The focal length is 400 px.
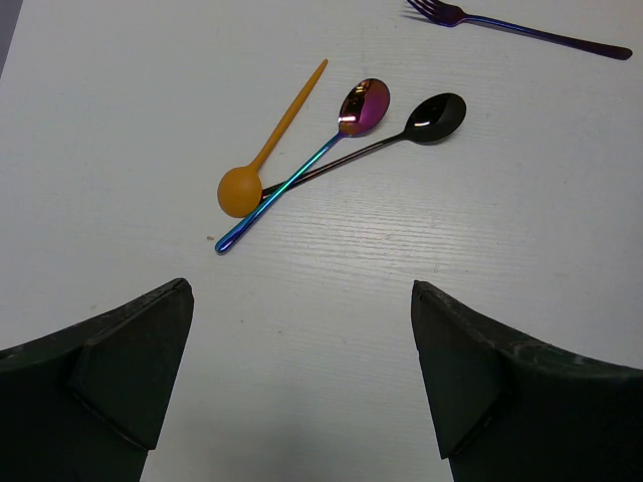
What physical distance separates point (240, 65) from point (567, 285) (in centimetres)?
35.7

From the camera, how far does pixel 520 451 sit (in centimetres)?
7.0

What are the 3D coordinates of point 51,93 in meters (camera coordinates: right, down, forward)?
(-0.266, -0.153, 0.395)

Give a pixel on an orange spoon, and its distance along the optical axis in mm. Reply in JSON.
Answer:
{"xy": [241, 190], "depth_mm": 347}

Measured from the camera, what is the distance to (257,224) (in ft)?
1.160

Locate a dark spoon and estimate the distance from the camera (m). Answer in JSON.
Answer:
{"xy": [437, 115], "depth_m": 0.339}

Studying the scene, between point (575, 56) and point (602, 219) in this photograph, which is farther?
point (575, 56)

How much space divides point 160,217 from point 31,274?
13.0 centimetres

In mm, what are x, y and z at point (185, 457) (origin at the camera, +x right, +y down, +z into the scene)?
(-105, 174, 321)

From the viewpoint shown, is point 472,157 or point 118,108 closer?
point 472,157

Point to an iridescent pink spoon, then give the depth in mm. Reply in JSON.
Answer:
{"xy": [364, 103], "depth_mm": 343}

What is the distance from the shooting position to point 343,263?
0.342 metres

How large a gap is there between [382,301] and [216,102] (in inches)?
9.60

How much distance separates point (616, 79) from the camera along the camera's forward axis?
1.171 feet

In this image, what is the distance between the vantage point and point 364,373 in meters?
0.323

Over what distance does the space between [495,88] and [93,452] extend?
0.400 metres

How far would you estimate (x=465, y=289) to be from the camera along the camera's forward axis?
1.084 ft

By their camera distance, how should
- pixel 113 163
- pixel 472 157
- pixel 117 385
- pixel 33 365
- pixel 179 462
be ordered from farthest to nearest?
pixel 113 163 → pixel 472 157 → pixel 179 462 → pixel 117 385 → pixel 33 365

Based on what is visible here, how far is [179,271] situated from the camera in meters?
0.351

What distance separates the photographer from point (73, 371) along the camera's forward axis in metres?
0.077
